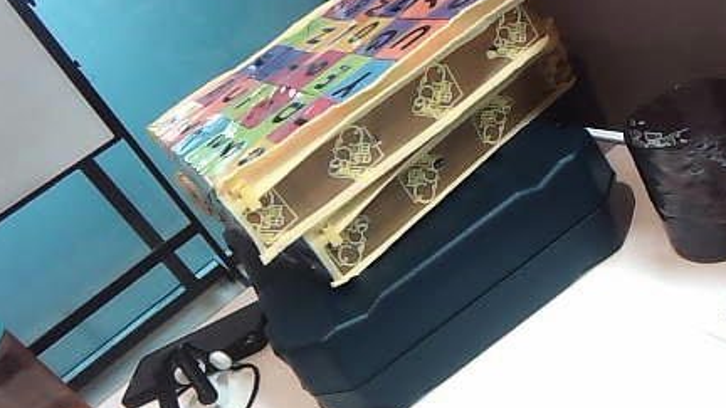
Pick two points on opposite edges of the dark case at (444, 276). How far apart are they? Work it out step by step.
Real size ≈ 28.8 cm
Edge pixels: (278, 352), (628, 193)
Size in pixels = √((628 - 278)² + (352 - 193)²) = 384 px
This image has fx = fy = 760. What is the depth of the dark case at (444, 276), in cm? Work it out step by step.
Distance = focal length · real size / size in pixels = 760 · 28.8 / 384 = 57.0 cm
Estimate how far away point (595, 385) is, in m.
0.481
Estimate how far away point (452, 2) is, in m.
0.570
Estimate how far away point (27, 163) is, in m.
2.186
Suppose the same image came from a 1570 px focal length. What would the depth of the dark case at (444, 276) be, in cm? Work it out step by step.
Distance = focal length · real size / size in pixels = 1570 · 28.8 / 384 = 117.8 cm
